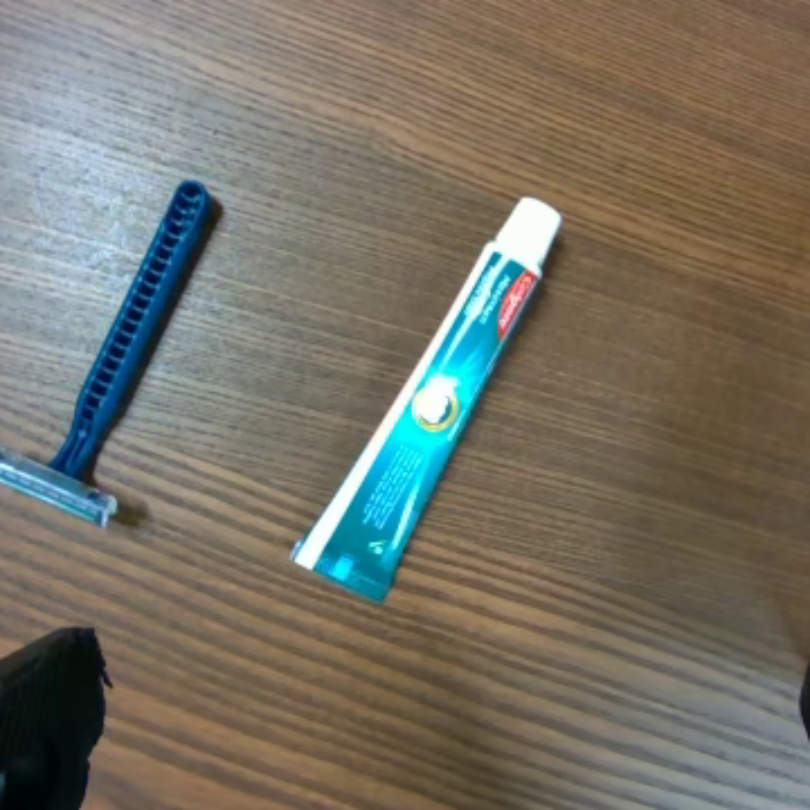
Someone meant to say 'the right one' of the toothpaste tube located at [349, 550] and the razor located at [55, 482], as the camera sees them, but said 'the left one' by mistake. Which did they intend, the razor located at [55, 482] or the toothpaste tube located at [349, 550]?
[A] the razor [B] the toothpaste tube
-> B
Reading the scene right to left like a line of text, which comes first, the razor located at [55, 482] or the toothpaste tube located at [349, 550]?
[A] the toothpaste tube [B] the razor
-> A
